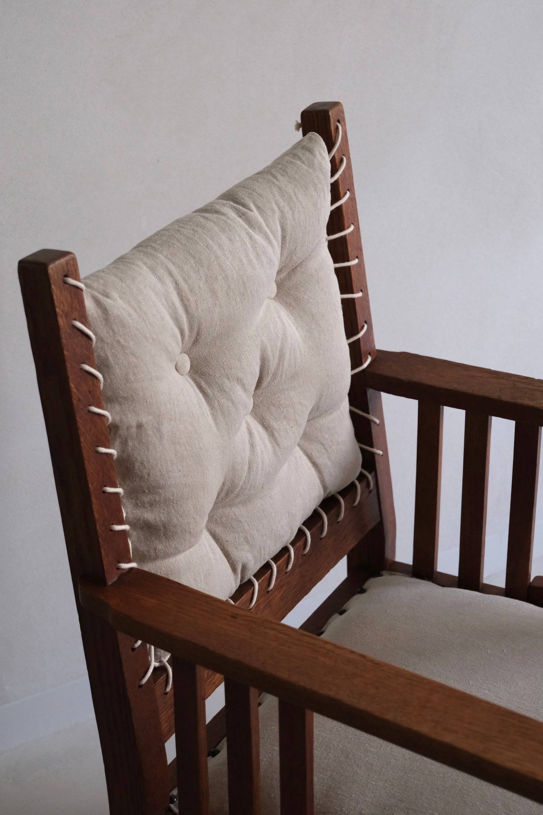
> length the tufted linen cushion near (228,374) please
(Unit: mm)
481 millimetres.
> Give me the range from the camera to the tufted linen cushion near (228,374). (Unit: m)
1.269 metres.
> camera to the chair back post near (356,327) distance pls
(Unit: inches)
58.8 inches.
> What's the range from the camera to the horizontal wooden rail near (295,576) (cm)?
142.6 centimetres.
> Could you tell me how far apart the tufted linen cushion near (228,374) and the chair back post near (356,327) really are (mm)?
278 millimetres.
